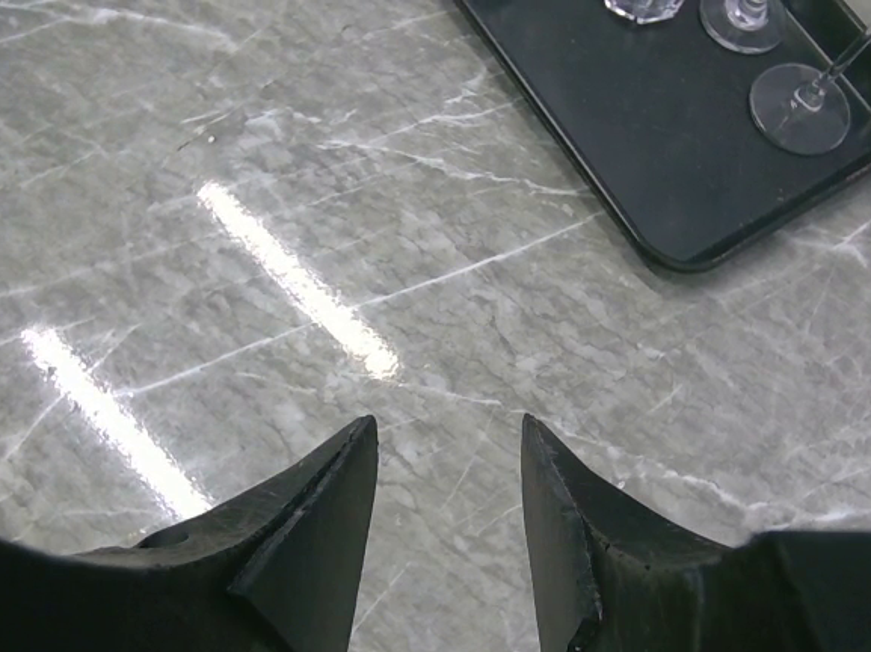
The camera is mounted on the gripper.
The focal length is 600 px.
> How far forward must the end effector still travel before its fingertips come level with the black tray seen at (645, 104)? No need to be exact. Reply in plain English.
The black tray: 31 cm.
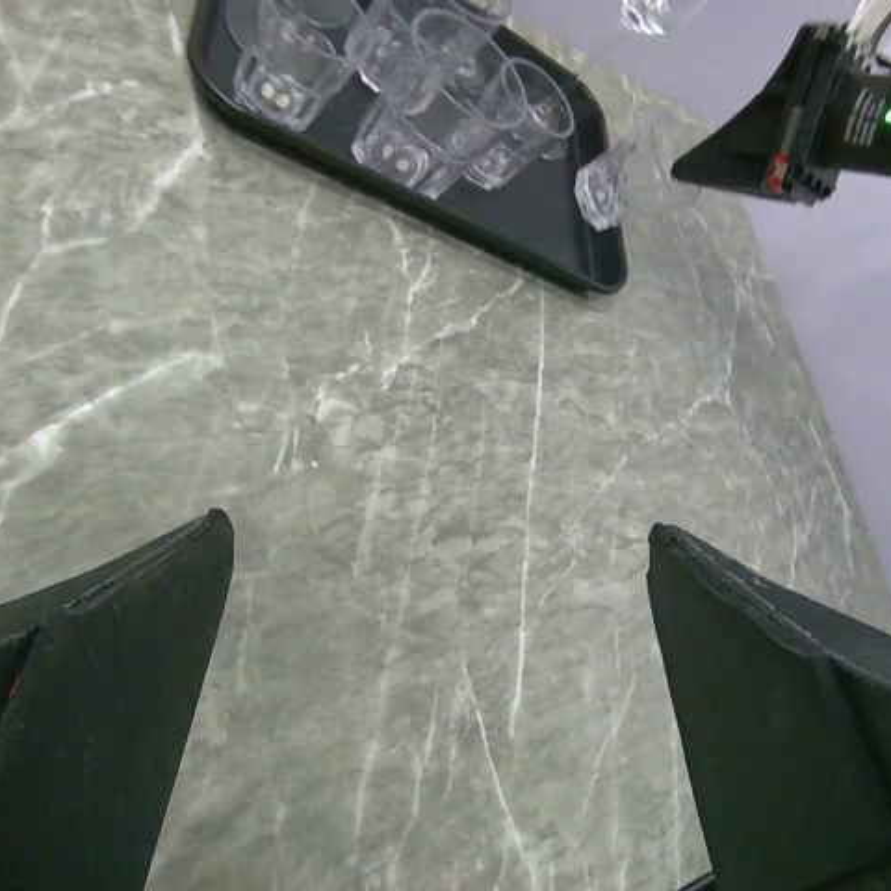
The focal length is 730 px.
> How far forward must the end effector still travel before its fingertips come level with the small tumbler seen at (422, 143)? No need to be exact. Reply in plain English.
The small tumbler seen at (422, 143): 40 cm.
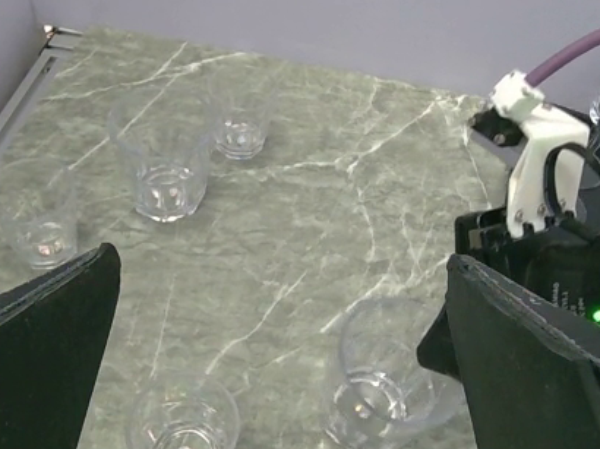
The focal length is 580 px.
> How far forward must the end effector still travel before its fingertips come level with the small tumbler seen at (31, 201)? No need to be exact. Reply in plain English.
The small tumbler seen at (31, 201): 22 cm.
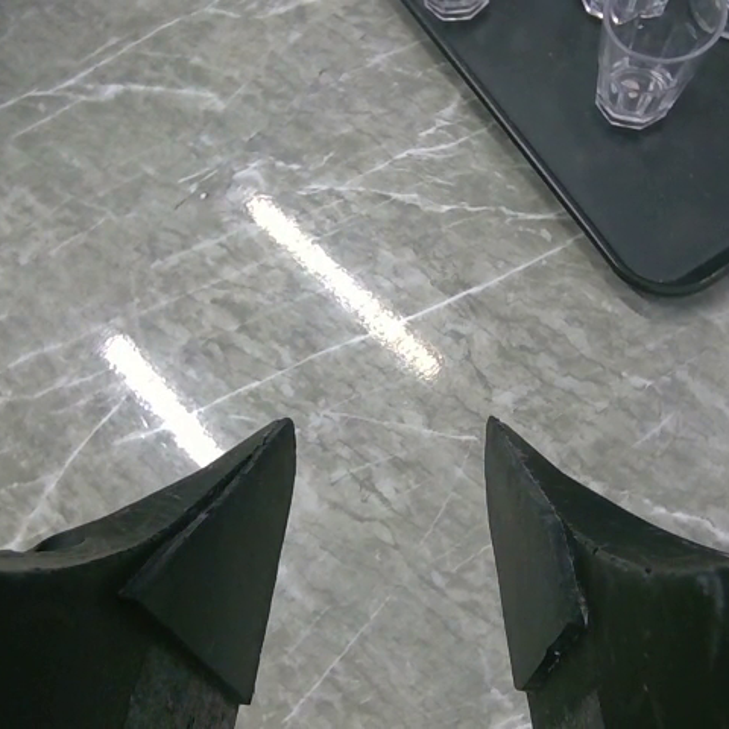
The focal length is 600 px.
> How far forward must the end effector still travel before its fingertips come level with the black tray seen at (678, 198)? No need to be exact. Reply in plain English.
The black tray: 23 cm.
